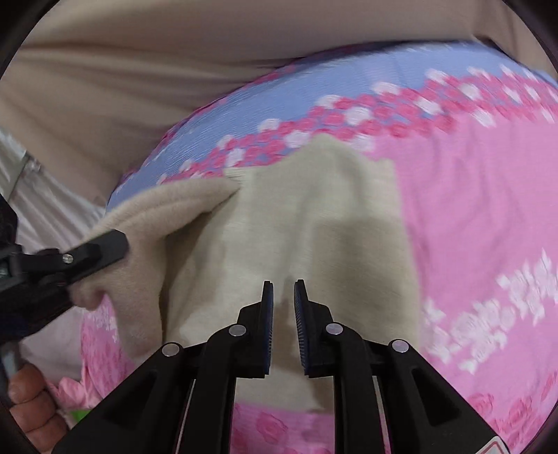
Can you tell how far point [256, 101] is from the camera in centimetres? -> 37.6 cm
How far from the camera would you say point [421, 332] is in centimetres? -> 12.8 cm
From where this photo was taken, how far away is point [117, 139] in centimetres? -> 53.3 cm
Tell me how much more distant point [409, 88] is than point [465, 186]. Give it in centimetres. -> 7.5 cm
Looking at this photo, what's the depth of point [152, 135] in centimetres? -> 57.1 cm
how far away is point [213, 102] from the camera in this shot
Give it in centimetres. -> 50.4 cm
